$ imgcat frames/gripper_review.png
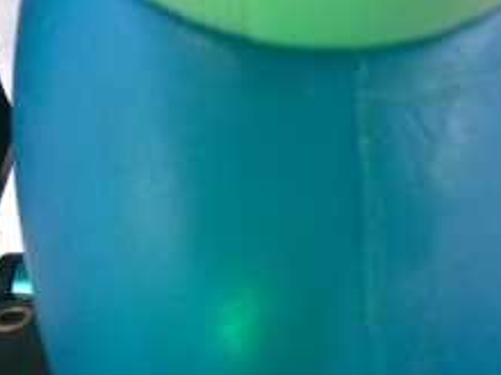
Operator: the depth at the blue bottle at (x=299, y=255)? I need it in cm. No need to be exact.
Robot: 5 cm
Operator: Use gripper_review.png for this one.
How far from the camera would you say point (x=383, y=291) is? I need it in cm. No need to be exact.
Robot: 5 cm
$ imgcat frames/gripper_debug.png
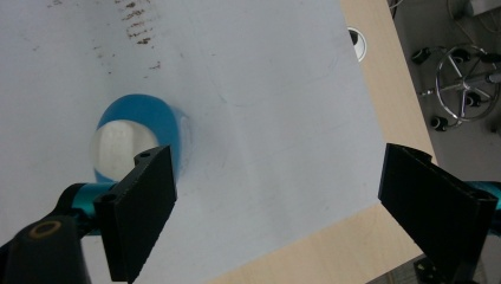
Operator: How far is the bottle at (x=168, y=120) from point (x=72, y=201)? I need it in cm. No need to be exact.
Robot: 10 cm
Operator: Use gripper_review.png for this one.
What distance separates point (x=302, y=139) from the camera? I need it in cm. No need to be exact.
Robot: 5 cm
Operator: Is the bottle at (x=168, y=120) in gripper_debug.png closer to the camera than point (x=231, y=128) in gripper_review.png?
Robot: no
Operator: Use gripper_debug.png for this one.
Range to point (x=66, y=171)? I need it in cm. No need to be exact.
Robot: 30 cm
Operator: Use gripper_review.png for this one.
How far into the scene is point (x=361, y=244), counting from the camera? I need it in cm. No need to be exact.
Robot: 5 cm
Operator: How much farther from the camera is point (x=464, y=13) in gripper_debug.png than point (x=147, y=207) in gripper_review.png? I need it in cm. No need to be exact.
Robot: 113 cm
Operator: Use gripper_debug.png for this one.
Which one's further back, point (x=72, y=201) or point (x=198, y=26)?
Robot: point (x=198, y=26)
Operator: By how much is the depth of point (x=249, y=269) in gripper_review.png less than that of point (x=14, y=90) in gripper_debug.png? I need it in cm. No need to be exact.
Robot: 24 cm
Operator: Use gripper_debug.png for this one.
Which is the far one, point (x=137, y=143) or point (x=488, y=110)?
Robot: point (x=488, y=110)
